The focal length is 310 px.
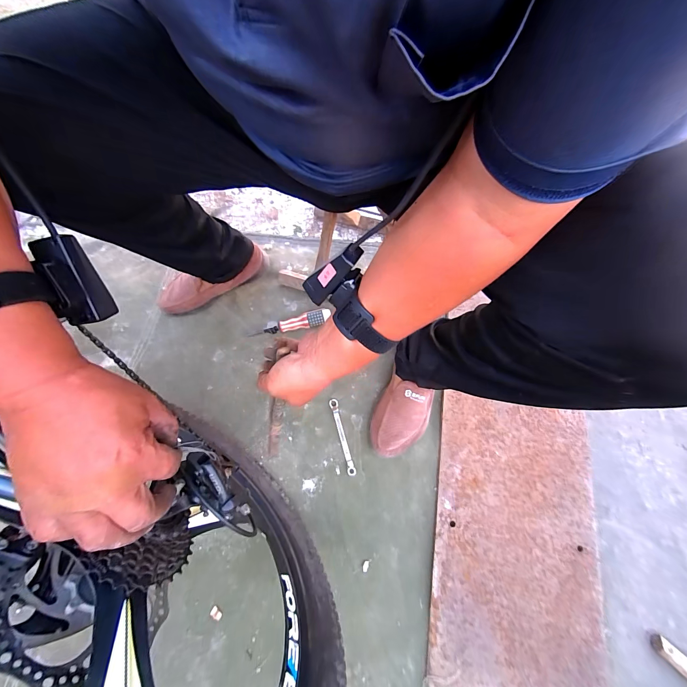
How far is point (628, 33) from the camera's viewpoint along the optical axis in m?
0.10

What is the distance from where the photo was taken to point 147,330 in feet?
2.25

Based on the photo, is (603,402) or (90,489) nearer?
(90,489)

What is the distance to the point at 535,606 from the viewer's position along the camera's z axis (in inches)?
18.91

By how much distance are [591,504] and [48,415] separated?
723 millimetres

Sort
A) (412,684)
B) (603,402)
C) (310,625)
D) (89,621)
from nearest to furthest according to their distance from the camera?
(603,402), (89,621), (310,625), (412,684)

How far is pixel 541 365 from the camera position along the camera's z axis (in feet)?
0.94

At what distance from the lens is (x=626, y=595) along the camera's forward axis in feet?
1.59

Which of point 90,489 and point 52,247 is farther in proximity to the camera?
point 52,247

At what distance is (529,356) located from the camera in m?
0.29

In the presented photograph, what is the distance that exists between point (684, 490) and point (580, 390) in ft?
1.66

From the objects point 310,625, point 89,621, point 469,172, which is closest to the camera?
point 469,172

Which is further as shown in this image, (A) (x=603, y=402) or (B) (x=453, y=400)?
(B) (x=453, y=400)

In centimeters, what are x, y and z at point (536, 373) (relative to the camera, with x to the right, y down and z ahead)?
(18.4, 2.9, 29.8)

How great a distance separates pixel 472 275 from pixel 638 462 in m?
0.60

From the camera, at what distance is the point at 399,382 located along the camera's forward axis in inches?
21.91

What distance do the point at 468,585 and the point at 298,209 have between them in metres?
0.86

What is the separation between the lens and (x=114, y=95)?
285 millimetres

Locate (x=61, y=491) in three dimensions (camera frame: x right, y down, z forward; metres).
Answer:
(-0.187, 0.098, 0.207)

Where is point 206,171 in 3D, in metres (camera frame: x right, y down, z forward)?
(-0.159, -0.199, 0.364)

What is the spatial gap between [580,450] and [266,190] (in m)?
0.92

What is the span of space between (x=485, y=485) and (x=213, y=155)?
63.0 centimetres

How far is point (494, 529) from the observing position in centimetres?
51.8
